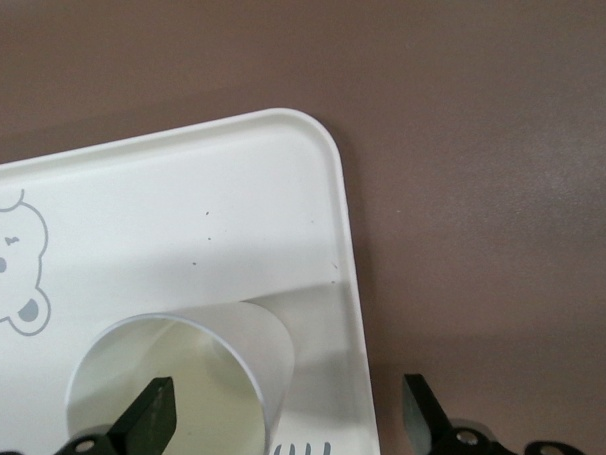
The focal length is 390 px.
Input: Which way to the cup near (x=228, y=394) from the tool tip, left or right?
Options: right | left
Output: left
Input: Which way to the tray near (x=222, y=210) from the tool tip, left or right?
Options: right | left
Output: left
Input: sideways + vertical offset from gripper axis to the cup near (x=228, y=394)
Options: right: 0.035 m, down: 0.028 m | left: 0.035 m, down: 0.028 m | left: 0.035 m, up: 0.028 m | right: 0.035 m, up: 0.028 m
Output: left: 0.035 m, down: 0.028 m
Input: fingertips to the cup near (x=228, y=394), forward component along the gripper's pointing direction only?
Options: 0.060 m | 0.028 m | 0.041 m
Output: 0.041 m
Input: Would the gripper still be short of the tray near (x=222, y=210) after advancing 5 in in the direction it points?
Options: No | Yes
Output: No
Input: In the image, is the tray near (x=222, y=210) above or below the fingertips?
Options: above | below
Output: above
